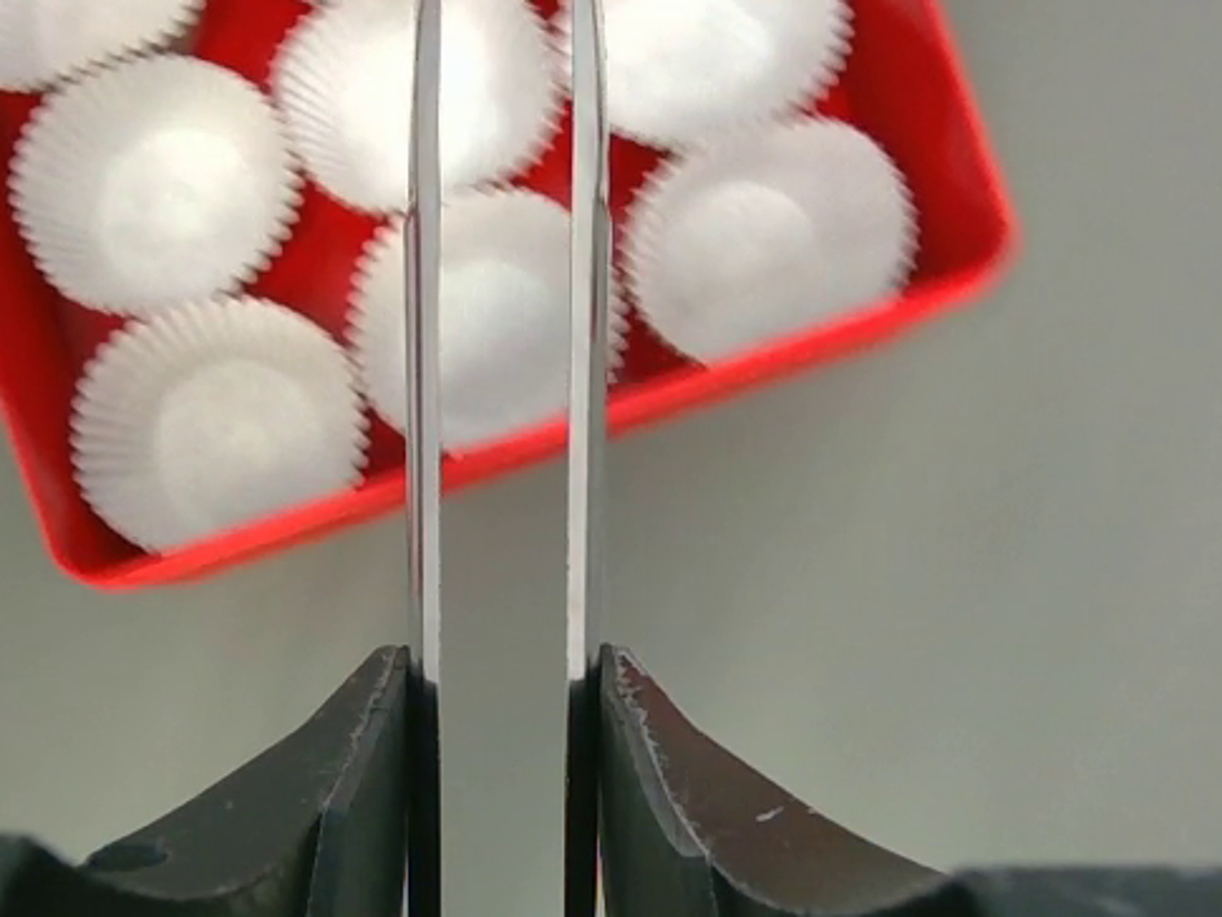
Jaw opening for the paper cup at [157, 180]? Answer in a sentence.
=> To fit around the paper cup at [157, 180], the fingers should spread 0.076 m.
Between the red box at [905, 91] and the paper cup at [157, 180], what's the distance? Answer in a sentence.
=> A straight line from the red box at [905, 91] to the paper cup at [157, 180] would be 0.209 m long.
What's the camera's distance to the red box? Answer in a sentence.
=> From where the picture was taken, the red box is about 0.261 m away.
